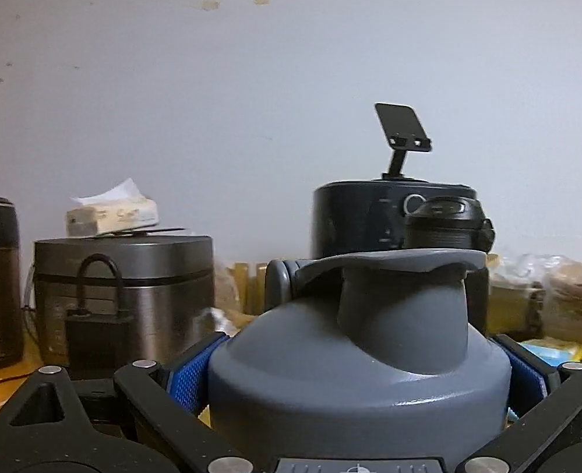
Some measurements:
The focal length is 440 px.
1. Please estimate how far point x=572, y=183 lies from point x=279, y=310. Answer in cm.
120.5 cm
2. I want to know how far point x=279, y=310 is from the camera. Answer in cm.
11.4 cm
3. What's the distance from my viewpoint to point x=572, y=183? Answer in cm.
101.8 cm
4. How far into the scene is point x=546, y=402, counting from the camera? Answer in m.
0.073 m
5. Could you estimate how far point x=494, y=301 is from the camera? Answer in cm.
72.9 cm
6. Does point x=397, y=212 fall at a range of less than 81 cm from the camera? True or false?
true
